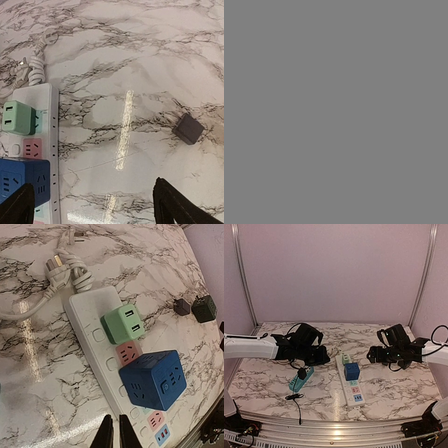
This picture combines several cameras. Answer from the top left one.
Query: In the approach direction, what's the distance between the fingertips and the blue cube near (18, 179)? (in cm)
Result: Around 4 cm
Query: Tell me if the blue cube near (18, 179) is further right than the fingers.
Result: No
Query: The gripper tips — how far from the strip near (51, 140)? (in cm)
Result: Around 14 cm
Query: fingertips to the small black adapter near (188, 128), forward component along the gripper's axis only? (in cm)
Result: Around 9 cm
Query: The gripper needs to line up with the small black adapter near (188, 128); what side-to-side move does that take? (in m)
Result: Right 0.12 m
